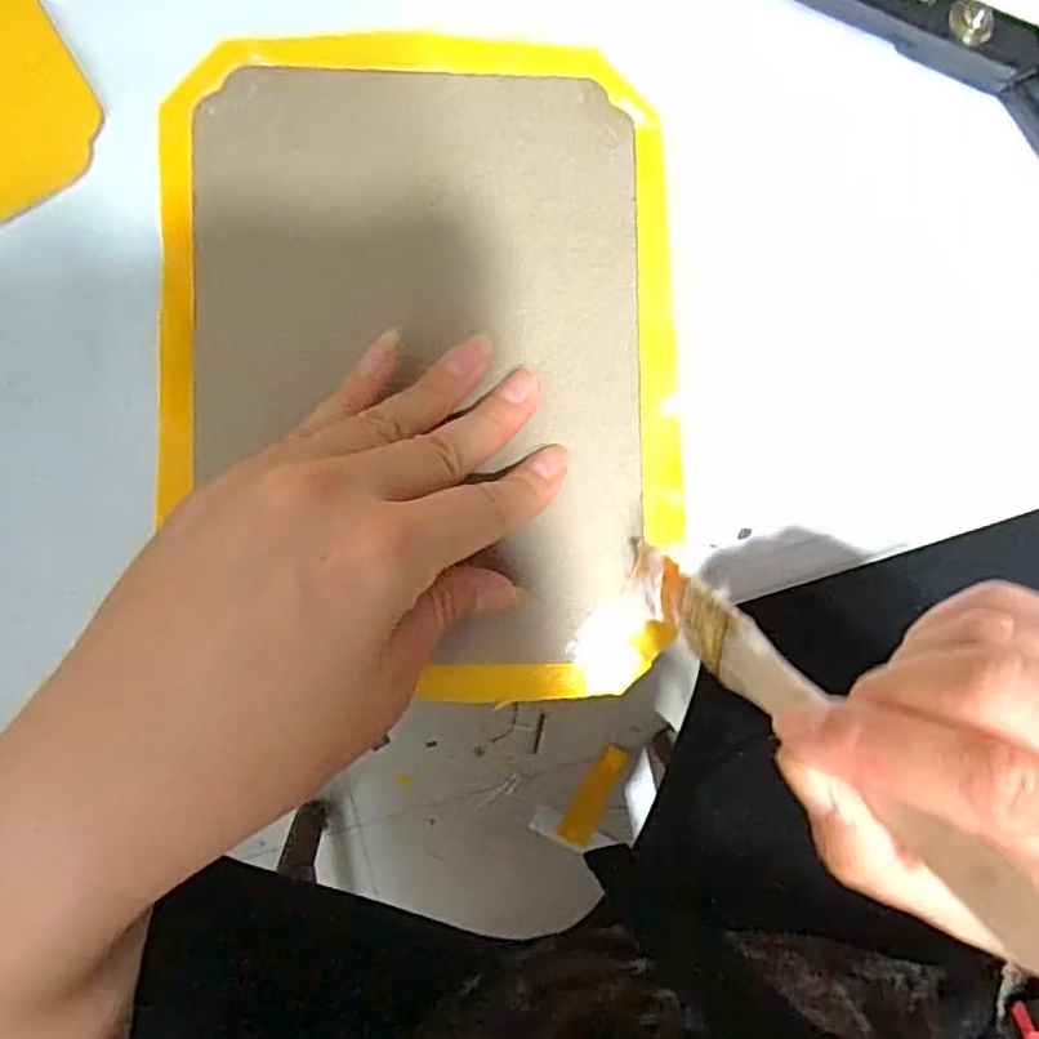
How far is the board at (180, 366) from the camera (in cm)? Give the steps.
Endpoints: (420, 30), (424, 698)
Actual span ~ 22.2 cm
Span in pixels = sqrt((424 - 420)**2 + (698 - 30)**2) = 668 px
Focal length ~ 720 px
Distance = focal length * actual span / span in pixels = 720 * 22.2 / 668 = 23.9 cm
